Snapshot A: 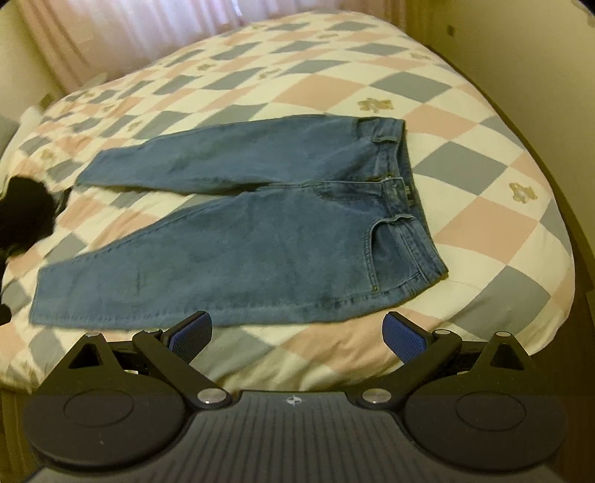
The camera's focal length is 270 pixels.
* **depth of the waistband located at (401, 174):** 46.2 centimetres
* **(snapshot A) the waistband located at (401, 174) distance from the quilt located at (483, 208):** 16.5 centimetres
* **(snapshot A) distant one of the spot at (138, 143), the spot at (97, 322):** the spot at (138, 143)
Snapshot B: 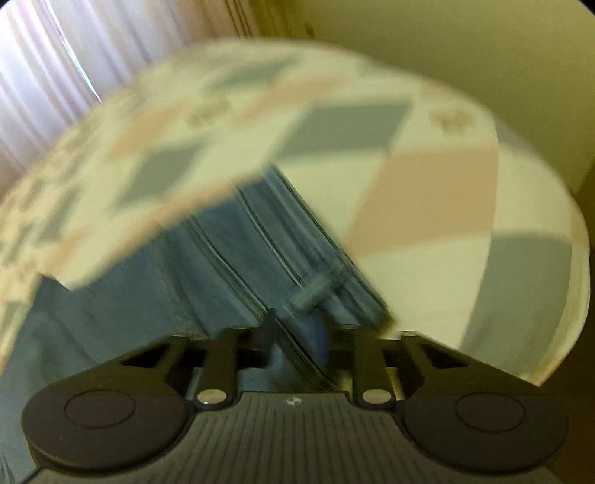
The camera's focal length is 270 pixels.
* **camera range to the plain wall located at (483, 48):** 71.6 centimetres
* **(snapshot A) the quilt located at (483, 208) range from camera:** 41.0 centimetres
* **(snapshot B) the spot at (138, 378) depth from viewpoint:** 6.0 centimetres
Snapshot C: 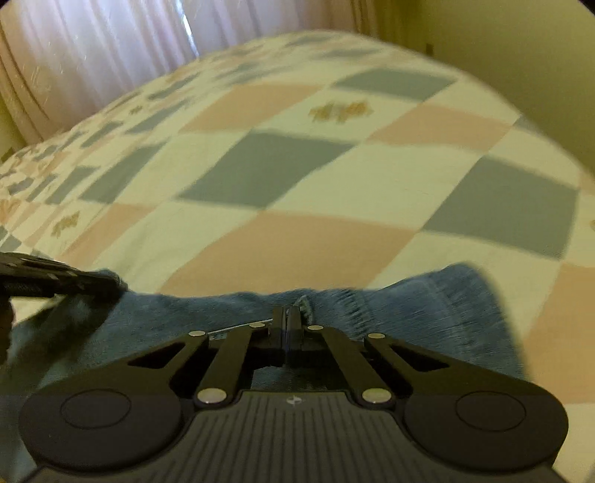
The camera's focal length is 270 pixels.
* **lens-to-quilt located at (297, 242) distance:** 22.5 centimetres
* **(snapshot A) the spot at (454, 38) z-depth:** 132.6 centimetres
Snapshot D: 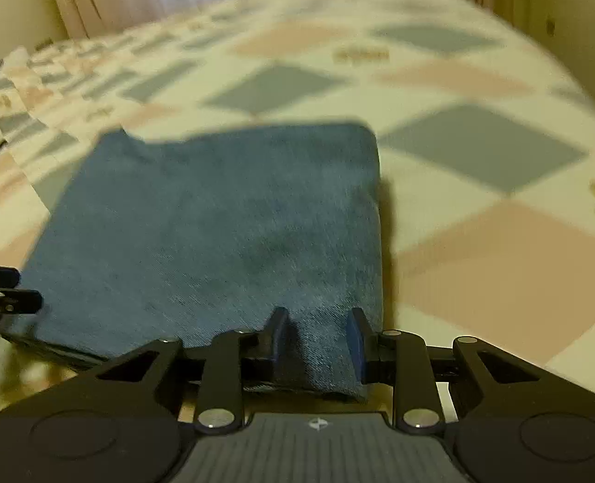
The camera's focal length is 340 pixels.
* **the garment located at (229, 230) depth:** 22.3 centimetres
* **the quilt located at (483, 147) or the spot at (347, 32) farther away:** the spot at (347, 32)
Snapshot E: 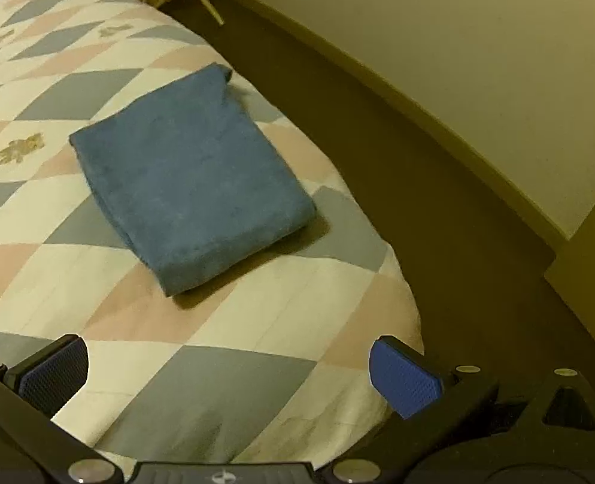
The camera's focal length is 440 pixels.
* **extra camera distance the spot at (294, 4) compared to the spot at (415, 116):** 23.5 centimetres
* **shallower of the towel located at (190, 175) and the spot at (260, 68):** the towel located at (190, 175)
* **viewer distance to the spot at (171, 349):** 43.3 centimetres
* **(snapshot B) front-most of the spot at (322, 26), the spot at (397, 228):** the spot at (397, 228)
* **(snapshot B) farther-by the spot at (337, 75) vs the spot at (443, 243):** 21.1 centimetres
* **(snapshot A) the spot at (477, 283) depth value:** 35.5 centimetres
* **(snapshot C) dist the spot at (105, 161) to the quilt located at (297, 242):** 52.1 centimetres
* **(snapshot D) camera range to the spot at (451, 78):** 36.7 centimetres
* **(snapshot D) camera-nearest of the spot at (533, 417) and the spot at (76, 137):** the spot at (533, 417)
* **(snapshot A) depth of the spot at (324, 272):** 40.1 centimetres
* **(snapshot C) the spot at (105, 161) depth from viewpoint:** 48.2 centimetres
